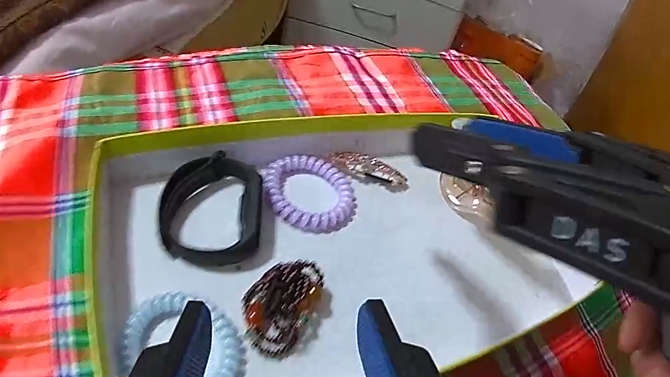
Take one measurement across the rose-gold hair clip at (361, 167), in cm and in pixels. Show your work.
Actual span ≈ 5.2 cm
Opposite edges: (329, 157), (407, 181)
Apparent span = sqrt((407 - 329)^2 + (181 - 157)^2) = 82 px
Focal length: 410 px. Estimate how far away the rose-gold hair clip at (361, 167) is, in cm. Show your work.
Distance = focal length * actual span / apparent span = 410 * 5.2 / 82 = 26.0 cm
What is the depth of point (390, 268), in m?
0.211
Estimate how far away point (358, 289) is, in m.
0.200
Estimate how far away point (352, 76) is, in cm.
31.5
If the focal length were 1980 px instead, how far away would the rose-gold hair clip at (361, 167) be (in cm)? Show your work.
Distance = focal length * actual span / apparent span = 1980 * 5.2 / 82 = 125.6 cm
